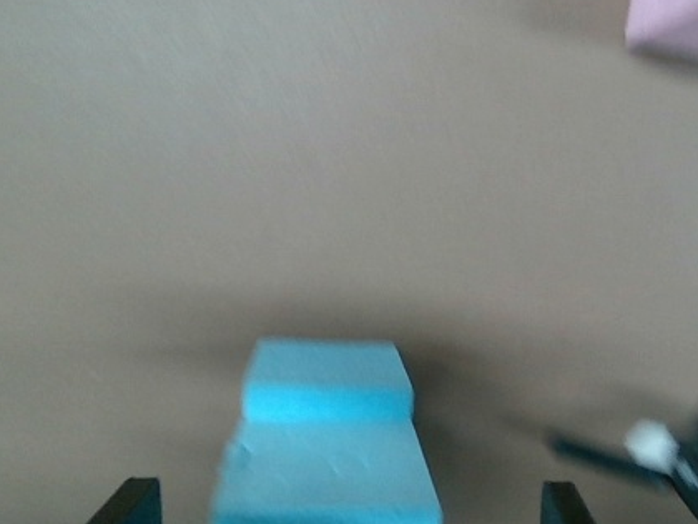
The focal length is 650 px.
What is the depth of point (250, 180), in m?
0.266
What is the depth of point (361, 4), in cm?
26.2
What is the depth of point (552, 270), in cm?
28.7
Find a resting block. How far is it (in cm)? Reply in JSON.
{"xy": [328, 511], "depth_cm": 15.1}
